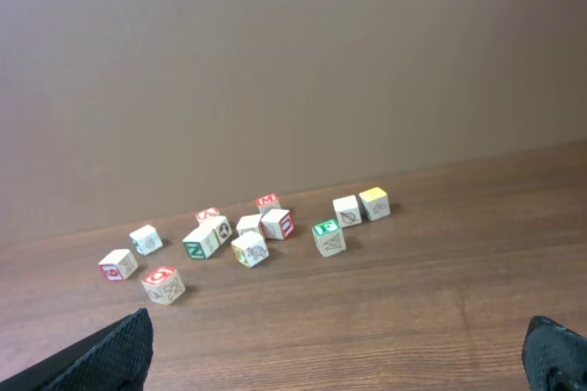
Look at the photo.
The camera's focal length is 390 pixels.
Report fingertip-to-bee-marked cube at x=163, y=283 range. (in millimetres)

The bee-marked cube at x=163, y=283 is located 395 millimetres from the end effector's fingertips.

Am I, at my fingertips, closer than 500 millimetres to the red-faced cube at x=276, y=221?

yes

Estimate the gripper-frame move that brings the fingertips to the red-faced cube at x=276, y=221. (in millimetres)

Measured from the fingertips in the gripper frame, the red-faced cube at x=276, y=221 lies 83 millimetres to the left, 173 millimetres down and 372 millimetres forward.

